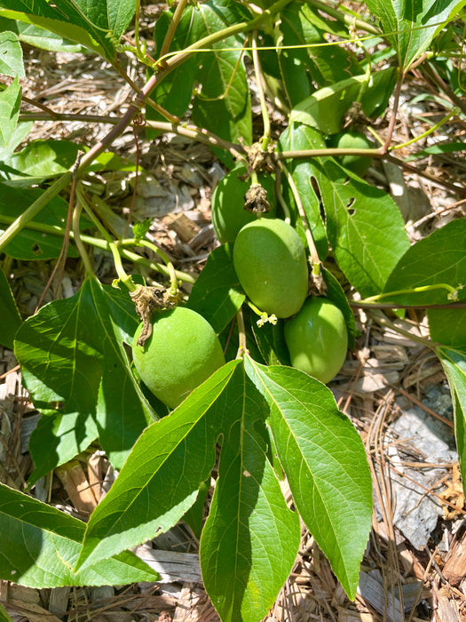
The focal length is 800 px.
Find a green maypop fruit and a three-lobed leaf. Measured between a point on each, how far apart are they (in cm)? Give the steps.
Green maypop fruit: at (177, 354), depth: about 39.5 cm
Three-lobed leaf: at (320, 466), depth: about 38.8 cm
Offset across the image: about 8.8 cm
Depth offset = 39.5 - 38.8 = 0.7 cm
Straight-line distance = sqrt(offset across the image^2 + depth offset^2) = sqrt(8.8^2 + 0.7^2) = 8.8 cm
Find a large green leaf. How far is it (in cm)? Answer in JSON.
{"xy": [247, 516], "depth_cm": 38.8}
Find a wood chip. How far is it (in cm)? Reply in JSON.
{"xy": [171, 564], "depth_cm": 44.7}
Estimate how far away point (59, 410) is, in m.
0.437
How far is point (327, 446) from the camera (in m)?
0.391
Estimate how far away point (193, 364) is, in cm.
39.6
